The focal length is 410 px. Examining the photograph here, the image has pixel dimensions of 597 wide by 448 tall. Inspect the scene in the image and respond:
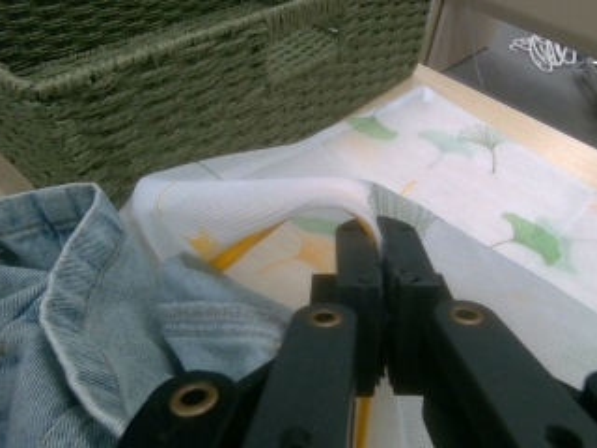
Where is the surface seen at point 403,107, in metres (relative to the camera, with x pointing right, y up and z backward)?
(0.108, 0.120, -0.407)

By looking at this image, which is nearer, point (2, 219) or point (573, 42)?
point (2, 219)

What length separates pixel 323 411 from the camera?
0.051 metres

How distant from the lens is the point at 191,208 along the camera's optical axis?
15.1 centimetres

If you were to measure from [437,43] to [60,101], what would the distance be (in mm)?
1694

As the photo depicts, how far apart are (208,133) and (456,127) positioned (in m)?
0.245

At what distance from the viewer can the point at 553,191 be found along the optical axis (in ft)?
1.097

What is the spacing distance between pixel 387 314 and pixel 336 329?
2.0cm

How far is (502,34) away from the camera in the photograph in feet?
6.637

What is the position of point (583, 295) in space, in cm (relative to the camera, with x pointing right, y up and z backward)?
(19.8, -5.0, -26.4)

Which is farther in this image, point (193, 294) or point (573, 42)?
point (573, 42)

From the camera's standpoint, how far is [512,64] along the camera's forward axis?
1.879 m

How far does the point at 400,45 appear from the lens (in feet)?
1.317

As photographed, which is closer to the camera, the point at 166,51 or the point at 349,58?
the point at 166,51

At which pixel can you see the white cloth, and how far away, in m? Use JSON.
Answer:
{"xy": [314, 200], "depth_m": 0.125}

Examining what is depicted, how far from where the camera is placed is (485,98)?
436mm

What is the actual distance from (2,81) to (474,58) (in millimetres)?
2106

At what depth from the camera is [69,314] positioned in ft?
0.546
